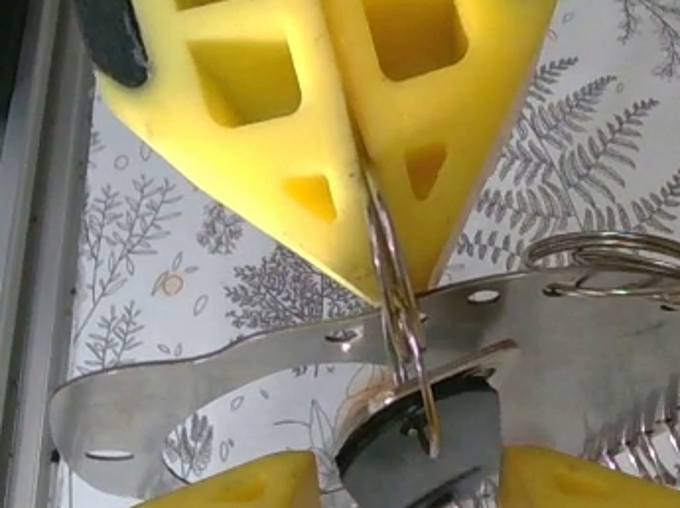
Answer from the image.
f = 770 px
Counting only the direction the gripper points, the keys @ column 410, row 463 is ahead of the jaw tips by 9 mm.
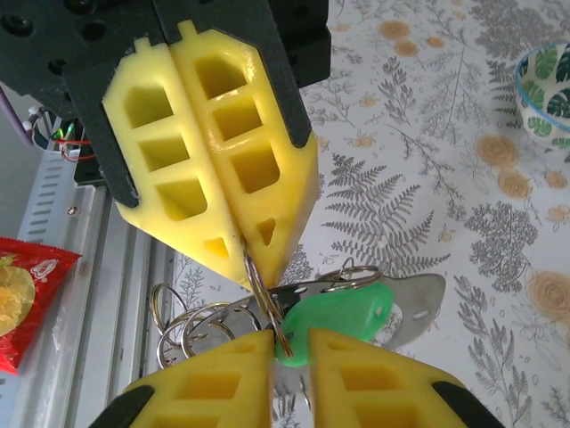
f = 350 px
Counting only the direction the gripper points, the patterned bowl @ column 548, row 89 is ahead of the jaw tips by 305 mm.
